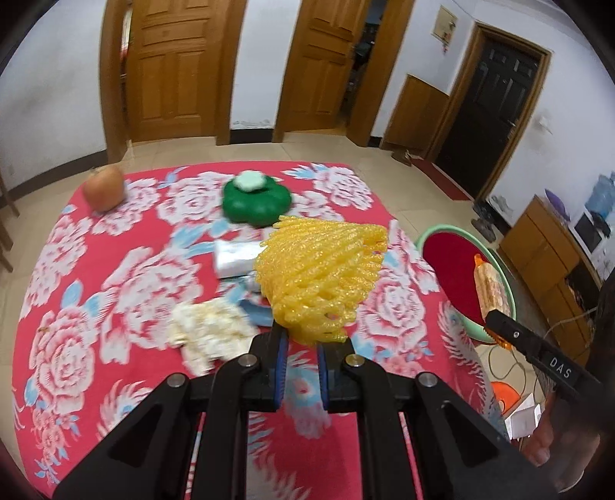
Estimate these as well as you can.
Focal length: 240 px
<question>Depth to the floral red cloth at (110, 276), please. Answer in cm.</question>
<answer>19.1cm.</answer>
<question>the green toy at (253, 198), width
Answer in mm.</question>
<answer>88mm wide.</answer>
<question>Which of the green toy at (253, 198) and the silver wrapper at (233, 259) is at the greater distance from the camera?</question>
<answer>That would be the green toy.</answer>
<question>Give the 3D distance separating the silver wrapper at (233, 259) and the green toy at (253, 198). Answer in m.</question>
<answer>Somewhere around 0.095m.</answer>
